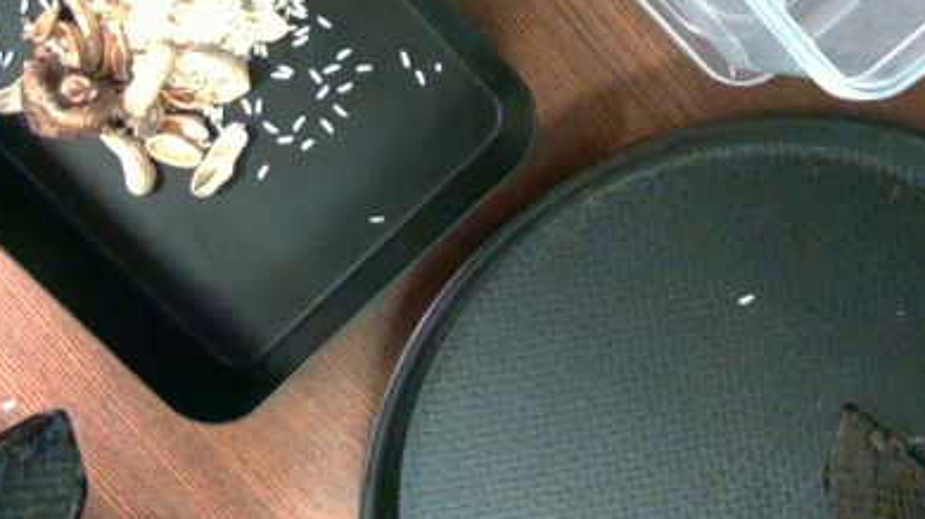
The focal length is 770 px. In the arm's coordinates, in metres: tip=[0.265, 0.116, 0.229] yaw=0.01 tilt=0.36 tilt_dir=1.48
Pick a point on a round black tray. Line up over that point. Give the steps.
Round black tray: pixel (783, 268)
Going straight down, the gripper lands at: (438, 205)
Error right in the picture ≈ 0.155 m
Error up in the picture ≈ -0.029 m
Picture right, in the arm's axes = (cos(yaw), sin(yaw)) = (cos(0.01), sin(0.01)) = (1.000, 0.010)
Picture up, in the arm's axes = (-sin(yaw), cos(yaw)) = (-0.010, 1.000)
Move = error right · picture right + error up · picture up = 0.155 · (1.000, 0.010) + (-0.029) · (-0.010, 1.000) = (0.155, -0.027) m
Target = tip + move = (0.265, 0.116) + (0.155, -0.027) = (0.420, 0.089) m
Distance to move = √(0.155² + (-0.027)²) = 0.157 m
Lined up before moving (within 0.02 m)? 0.157 ≥ 0.02, so no
